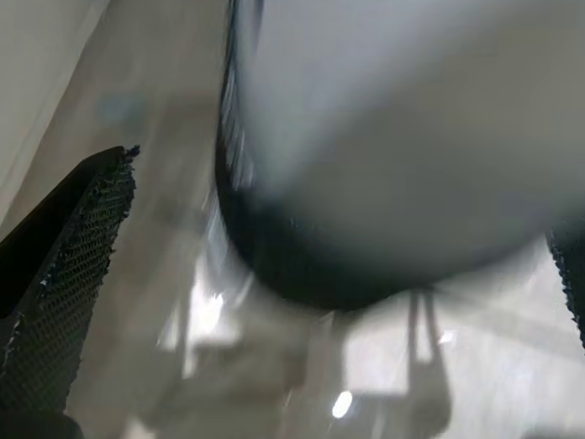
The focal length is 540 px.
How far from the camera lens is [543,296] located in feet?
0.798

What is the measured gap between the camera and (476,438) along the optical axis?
0.231 m

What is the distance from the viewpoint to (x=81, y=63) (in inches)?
10.03

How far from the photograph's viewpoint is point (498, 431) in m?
0.231

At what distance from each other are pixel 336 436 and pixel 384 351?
0.134 feet

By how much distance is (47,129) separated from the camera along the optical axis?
0.804 feet

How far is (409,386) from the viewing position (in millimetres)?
233

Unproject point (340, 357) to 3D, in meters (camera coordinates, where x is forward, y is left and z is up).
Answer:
(0.239, -0.021, -0.060)

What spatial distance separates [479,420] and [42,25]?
24.8 cm

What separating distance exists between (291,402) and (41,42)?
186mm

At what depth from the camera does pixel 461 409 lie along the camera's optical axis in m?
0.232

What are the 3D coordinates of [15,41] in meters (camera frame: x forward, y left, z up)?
(0.209, 0.110, 0.070)

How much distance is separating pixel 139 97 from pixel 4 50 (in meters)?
0.064

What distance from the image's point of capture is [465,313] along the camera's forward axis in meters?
0.239

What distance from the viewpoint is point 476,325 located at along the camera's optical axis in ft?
0.781

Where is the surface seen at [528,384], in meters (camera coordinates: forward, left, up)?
(0.235, -0.101, -0.071)
